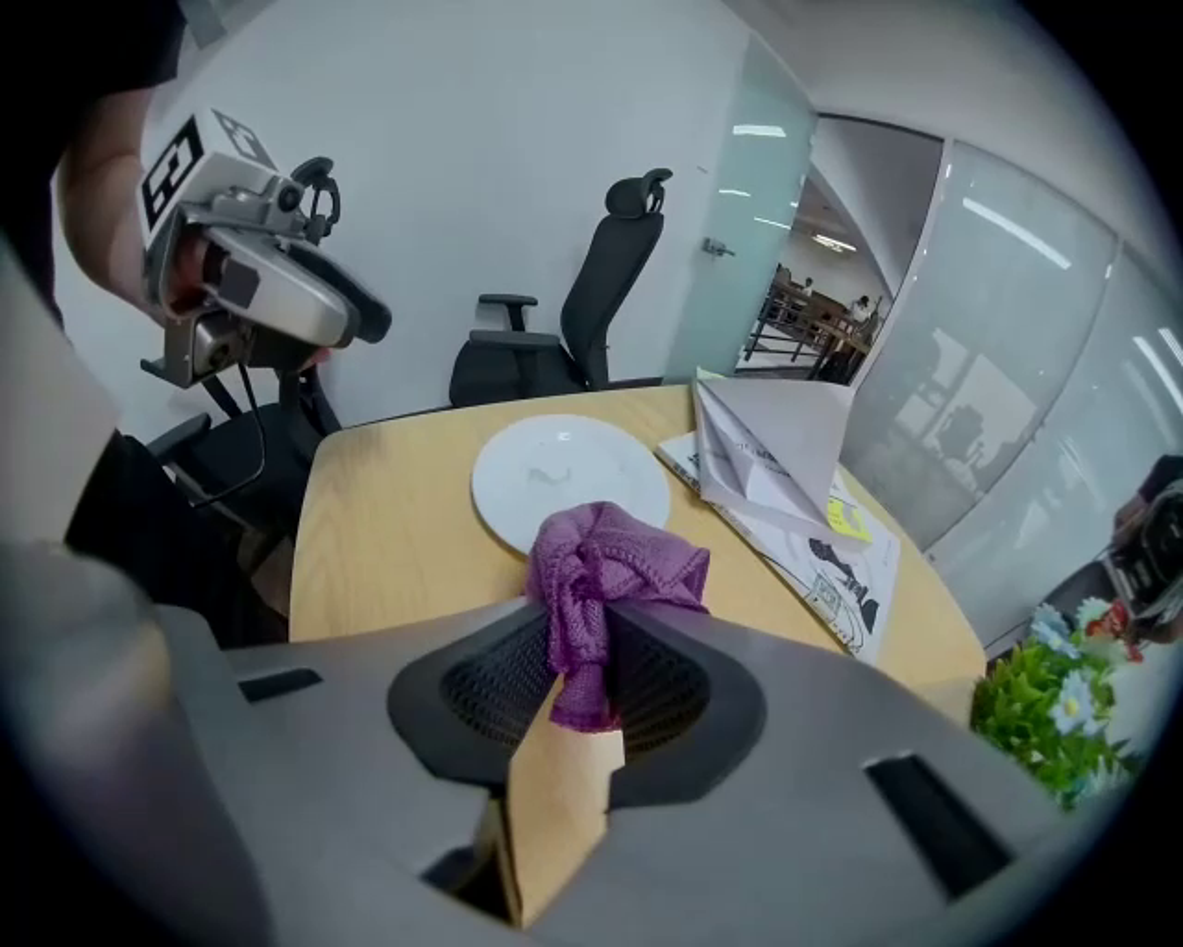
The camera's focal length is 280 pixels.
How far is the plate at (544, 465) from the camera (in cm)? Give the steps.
Real size ≈ 15.1 cm
Edge pixels: (473, 497), (654, 460)
Size in pixels = √((654 − 473)² + (497 − 460)²) = 185 px
Depth = focal length × real size / size in pixels = 280 × 15.1 / 185 = 22.9 cm
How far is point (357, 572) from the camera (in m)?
0.142
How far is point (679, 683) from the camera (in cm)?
6.2
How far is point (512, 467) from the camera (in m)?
0.222
